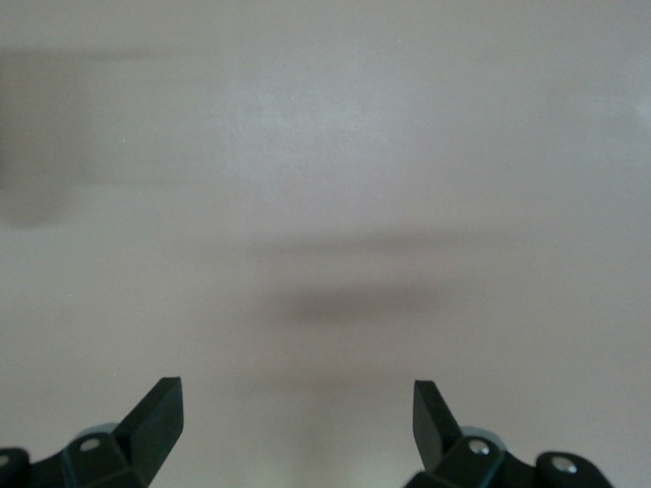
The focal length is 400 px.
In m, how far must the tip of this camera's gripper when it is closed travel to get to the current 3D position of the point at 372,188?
0.416

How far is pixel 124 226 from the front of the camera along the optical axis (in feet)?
1.841

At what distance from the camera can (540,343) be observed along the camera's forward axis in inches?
23.16

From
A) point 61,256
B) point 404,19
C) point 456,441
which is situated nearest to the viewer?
point 456,441

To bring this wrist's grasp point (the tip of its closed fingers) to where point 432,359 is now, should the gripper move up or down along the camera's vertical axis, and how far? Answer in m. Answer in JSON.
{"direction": "down", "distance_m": 0.113}

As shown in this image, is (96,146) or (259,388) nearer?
(96,146)

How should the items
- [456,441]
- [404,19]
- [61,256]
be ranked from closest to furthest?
[456,441], [404,19], [61,256]

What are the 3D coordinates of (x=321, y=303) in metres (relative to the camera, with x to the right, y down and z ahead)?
(-0.009, 0.085, 0.579)

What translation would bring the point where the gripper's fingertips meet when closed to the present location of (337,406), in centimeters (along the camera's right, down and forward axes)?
(2.5, 19.0, 44.5)

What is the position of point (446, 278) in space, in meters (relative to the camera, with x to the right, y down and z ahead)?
(0.171, 0.047, 0.571)

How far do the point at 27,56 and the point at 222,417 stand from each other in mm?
580

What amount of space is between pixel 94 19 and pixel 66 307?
1.329 feet

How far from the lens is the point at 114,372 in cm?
60.2

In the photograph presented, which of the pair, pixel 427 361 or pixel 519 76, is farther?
pixel 427 361

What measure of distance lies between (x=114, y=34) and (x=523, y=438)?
839 millimetres

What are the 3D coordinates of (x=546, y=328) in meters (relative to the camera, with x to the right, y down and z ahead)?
(0.327, 0.125, 0.584)

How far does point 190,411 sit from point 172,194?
1.105 ft

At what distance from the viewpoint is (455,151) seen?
1.770 feet

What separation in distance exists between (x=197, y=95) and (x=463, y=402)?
59.5cm

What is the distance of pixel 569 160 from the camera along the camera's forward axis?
21.24 inches

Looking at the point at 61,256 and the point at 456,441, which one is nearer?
the point at 456,441

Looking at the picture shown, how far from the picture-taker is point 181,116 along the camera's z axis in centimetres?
53.4

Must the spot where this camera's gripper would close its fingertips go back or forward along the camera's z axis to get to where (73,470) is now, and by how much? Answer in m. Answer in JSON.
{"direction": "back", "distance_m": 0.066}

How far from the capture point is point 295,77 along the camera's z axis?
1.718 feet

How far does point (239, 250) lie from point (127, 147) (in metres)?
0.209

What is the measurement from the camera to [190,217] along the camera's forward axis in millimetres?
558

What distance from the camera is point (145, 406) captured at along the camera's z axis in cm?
12.5
